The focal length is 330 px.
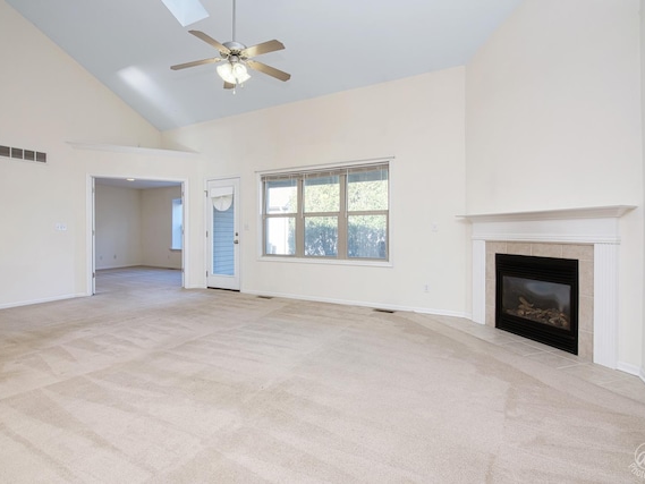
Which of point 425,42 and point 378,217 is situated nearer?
point 425,42

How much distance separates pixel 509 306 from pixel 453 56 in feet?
10.8

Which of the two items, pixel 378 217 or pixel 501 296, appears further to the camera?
pixel 378 217

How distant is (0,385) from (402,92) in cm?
544

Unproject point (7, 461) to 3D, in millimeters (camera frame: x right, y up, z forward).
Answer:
(-1587, -1107, 1608)

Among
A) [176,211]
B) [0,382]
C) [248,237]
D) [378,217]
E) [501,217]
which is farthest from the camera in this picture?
[176,211]

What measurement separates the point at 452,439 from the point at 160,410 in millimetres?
1794

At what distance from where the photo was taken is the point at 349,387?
98.0 inches

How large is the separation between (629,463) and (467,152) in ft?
12.0

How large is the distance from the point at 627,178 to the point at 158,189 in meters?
11.2

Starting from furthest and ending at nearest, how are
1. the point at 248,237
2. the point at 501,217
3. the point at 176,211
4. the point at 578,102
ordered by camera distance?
the point at 176,211 → the point at 248,237 → the point at 501,217 → the point at 578,102

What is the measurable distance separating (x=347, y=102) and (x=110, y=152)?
14.7 feet

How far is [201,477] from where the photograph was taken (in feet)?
5.00

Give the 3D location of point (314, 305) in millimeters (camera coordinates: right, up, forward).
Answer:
(-134, -1021, 5287)

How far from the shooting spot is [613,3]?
287 centimetres

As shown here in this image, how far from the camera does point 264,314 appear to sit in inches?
184

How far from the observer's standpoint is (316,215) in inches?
224

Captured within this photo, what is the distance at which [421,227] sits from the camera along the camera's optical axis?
4803mm

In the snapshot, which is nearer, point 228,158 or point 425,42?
point 425,42

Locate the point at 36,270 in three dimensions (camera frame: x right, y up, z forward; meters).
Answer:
(-4.73, -0.47, 5.30)

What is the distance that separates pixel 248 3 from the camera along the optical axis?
13.3ft

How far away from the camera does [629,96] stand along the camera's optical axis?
2.81m

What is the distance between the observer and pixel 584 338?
10.3 feet
